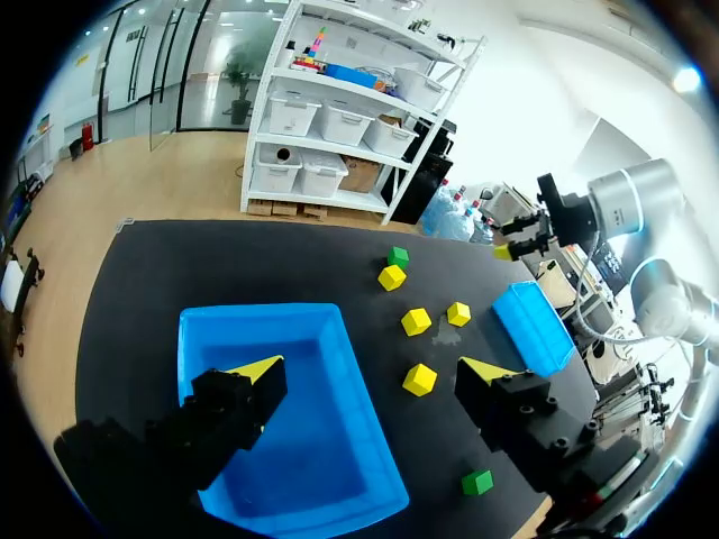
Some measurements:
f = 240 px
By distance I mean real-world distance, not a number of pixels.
Going straight from the spot at <438, 75> to the spot at <517, 319> covers 1.896 meters.
From the lens, the spot at <517, 319> is about 0.436 meters away.
Of the spot at <438, 75> and the spot at <538, 117>, the camera is closer to the spot at <438, 75>.
The spot at <330, 185> appears at a camera distance of 1.478 meters.
